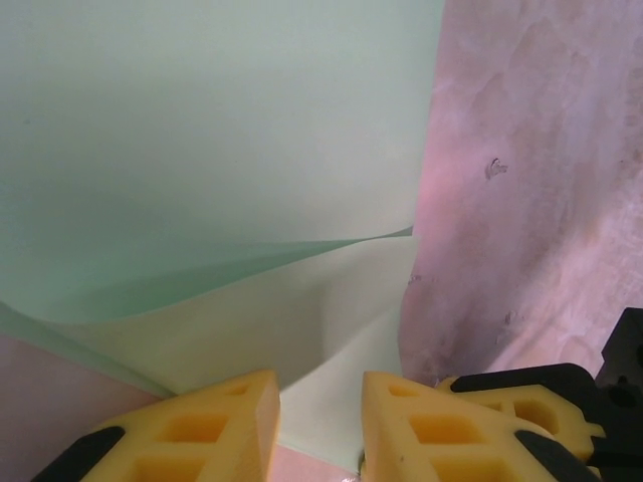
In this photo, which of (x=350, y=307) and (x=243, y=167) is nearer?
(x=243, y=167)

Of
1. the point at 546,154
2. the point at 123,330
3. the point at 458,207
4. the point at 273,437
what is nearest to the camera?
the point at 123,330

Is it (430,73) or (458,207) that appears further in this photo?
(458,207)

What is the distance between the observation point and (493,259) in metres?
0.151

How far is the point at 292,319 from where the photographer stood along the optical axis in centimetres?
9.4

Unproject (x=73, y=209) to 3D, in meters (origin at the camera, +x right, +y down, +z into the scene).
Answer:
(-0.038, -0.006, 0.062)

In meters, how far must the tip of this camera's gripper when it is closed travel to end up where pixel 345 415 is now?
0.027

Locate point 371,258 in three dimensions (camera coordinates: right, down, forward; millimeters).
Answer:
(15, 4, 107)

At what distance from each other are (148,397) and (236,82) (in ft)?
0.206

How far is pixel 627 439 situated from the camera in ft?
0.287

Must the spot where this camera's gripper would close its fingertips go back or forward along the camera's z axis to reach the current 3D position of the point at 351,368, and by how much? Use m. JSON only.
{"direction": "forward", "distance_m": 0.018}

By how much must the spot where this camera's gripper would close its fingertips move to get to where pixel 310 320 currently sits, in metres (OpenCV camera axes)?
(-0.002, -0.015, 0.004)

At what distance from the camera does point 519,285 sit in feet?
0.565

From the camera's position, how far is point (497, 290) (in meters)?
0.160

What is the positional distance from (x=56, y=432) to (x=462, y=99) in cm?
12.7

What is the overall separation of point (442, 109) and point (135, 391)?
0.104 m

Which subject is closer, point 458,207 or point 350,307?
point 350,307

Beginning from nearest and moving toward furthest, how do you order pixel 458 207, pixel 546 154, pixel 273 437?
pixel 273 437 < pixel 458 207 < pixel 546 154

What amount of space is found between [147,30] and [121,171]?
0.075 ft

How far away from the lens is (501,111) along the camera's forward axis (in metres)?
0.132

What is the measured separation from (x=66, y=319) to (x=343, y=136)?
6.7cm

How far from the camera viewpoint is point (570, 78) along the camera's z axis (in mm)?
158

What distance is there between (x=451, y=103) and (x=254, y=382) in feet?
0.305

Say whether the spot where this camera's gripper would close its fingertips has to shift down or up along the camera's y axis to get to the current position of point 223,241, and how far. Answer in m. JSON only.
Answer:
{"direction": "up", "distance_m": 0.035}

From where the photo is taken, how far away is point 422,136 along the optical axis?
0.361 feet

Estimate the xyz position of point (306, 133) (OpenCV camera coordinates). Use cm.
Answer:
(-0.2, -2.4, 8.6)

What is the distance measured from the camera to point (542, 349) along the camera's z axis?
20.7cm
